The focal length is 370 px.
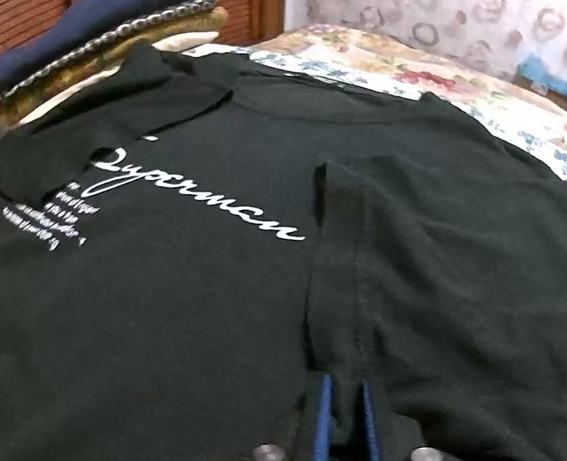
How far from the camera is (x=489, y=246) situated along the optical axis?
0.169 meters

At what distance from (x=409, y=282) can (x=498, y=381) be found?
0.057 metres

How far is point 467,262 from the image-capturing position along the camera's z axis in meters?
0.163

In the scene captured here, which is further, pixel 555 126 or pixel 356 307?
pixel 555 126

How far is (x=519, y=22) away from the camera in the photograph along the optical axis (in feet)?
4.566

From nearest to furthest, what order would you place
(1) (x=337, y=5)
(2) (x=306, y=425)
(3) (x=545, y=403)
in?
(2) (x=306, y=425) < (3) (x=545, y=403) < (1) (x=337, y=5)

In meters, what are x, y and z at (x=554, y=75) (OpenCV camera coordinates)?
(1.323, -0.878, 1.404)

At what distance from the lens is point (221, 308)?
6.00 inches

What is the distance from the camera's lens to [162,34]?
38.6cm

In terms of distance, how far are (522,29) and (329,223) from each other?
1989 millimetres

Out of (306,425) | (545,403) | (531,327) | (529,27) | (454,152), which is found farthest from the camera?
(529,27)

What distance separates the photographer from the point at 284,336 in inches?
5.56

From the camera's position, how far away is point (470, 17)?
153.9 centimetres

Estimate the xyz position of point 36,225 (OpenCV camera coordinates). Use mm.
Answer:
(-161, -10, 202)

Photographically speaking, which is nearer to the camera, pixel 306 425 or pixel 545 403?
pixel 306 425

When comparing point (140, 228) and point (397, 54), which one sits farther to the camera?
point (397, 54)

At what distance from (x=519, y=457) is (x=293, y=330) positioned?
9.8 centimetres

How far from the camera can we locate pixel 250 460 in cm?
6.9

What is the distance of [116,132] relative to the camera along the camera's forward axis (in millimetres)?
257

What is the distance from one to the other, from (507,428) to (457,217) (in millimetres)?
122

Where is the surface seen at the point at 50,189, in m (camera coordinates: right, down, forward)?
(-0.161, -0.034, 0.217)

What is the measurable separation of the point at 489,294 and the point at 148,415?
0.154 m

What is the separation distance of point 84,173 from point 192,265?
13.4 centimetres
